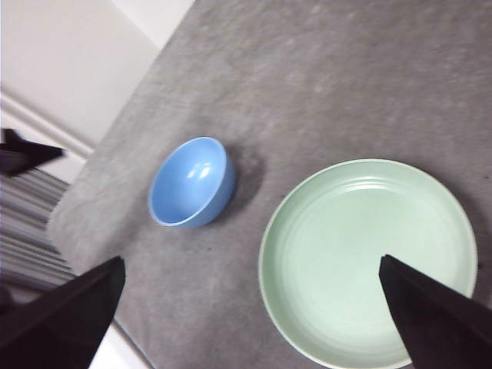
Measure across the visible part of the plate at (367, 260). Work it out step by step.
Real size ≈ 19.5 cm
Edges: (290, 343), (438, 181)
Size in the image = sqrt((438 - 290)^2 + (343 - 181)^2) = 219 px
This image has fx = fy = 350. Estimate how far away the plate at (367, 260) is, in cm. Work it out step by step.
Depth = focal length * real size / size in the image = 350 * 19.5 / 219 = 31.2 cm
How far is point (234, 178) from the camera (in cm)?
46.4
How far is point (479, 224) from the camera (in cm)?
29.8
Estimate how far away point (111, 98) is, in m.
1.425
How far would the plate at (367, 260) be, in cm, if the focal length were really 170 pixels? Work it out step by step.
Depth = focal length * real size / size in the image = 170 * 19.5 / 219 = 15.1 cm
